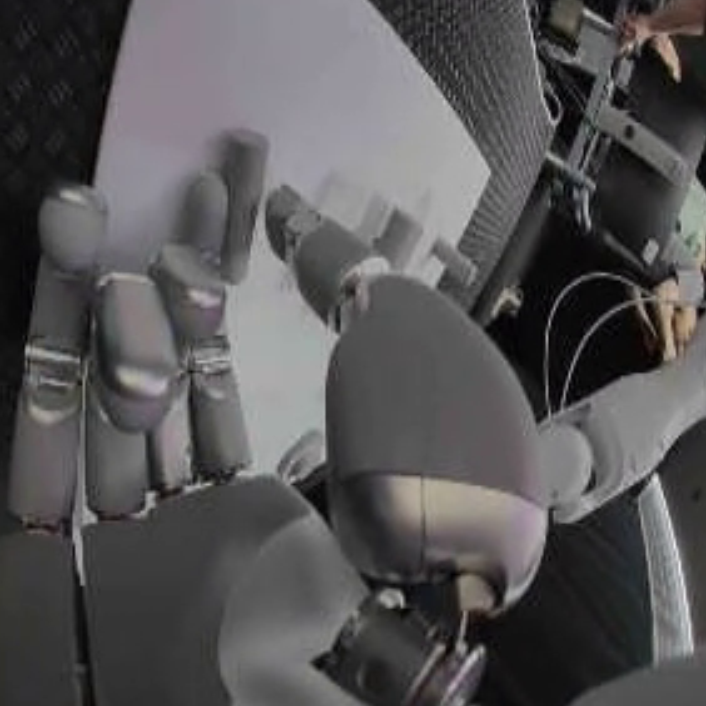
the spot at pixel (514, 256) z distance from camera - 47.9 in.
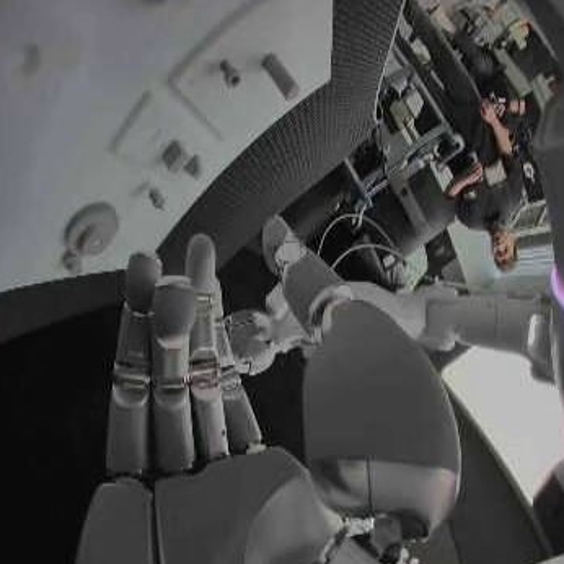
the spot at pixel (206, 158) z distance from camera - 9.7 in.
